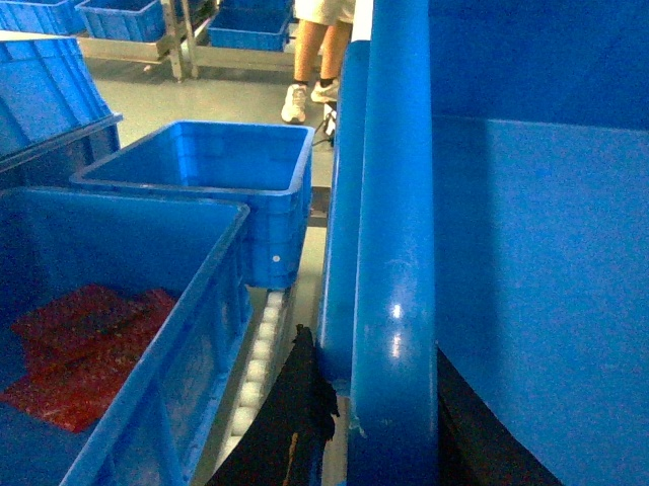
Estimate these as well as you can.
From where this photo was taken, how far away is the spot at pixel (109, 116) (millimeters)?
923 mm
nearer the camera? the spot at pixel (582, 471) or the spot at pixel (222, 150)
The spot at pixel (582, 471)
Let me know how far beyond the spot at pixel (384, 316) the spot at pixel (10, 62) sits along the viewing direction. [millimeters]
637 mm
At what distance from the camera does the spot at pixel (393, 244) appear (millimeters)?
80 mm
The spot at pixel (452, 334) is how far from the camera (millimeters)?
237 mm
